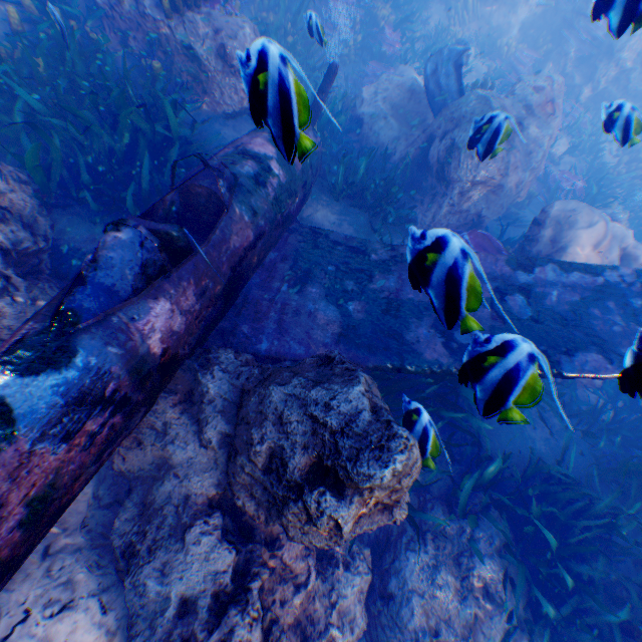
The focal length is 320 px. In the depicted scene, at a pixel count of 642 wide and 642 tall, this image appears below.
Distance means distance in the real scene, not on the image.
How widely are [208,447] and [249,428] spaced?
1.73 feet

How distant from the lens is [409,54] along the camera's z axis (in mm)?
11750

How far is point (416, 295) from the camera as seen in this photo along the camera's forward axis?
4734 millimetres

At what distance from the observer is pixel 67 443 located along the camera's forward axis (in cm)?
208

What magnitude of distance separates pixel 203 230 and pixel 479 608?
5978 mm

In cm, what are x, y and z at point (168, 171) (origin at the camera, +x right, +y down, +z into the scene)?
(-231, -226, 485)

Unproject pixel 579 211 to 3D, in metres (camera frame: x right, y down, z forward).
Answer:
(4.94, -2.10, 6.14)

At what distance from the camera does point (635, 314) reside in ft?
14.2

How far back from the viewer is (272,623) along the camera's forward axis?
2.64 m

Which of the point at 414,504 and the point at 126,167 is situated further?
the point at 126,167

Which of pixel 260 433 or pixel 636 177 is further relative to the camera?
pixel 636 177

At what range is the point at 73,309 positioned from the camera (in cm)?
224

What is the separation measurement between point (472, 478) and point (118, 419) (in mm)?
4335

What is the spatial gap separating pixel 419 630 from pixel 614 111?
6.61 metres

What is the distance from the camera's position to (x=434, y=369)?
4.03m

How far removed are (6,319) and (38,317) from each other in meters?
1.20

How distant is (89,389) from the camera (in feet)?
7.16

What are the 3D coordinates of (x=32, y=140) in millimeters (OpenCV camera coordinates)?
(-3885, -2426, 4324)

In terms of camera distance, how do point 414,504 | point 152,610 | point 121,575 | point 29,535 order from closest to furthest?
point 29,535
point 152,610
point 121,575
point 414,504

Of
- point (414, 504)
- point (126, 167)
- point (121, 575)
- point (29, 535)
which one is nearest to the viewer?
point (29, 535)

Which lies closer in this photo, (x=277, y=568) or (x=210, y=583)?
(x=210, y=583)

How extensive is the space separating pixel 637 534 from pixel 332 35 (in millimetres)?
13925

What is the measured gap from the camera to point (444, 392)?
16.4 ft
